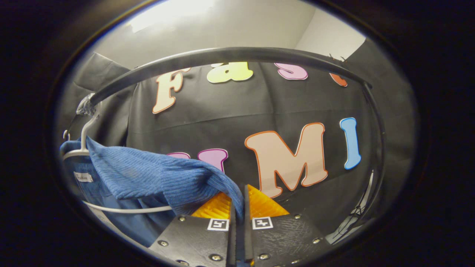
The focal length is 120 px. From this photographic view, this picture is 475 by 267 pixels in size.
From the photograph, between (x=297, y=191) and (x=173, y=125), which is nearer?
(x=297, y=191)

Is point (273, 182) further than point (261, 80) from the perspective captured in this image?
No

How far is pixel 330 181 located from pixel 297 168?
8.04 inches

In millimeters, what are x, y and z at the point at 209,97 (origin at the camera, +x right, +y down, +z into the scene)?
(-125, -185, 475)

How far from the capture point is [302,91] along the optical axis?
46.1 centimetres

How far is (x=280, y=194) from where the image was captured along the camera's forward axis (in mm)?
374

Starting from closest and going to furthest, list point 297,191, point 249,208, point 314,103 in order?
1. point 249,208
2. point 297,191
3. point 314,103

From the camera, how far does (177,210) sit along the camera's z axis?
9.4cm

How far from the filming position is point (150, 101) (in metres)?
0.52

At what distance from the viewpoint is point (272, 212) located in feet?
0.26

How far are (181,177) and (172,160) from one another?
0.03m

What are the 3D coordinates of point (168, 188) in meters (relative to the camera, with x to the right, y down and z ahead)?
(-0.071, 0.060, 0.093)

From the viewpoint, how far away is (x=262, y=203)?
0.318 ft

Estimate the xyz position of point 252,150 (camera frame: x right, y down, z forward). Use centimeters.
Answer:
(4.8, 5.6, 40.6)

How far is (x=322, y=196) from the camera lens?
0.35 metres

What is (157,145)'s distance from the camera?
18.07 inches

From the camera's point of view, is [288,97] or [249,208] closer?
[249,208]

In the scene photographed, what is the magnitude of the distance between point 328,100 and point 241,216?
0.63 meters

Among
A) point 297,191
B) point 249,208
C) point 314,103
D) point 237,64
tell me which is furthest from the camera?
point 237,64

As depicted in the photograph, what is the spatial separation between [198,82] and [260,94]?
0.31m

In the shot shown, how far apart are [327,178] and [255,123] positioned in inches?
16.20

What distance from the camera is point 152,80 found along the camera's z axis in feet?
1.84

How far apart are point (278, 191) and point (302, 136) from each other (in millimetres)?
247
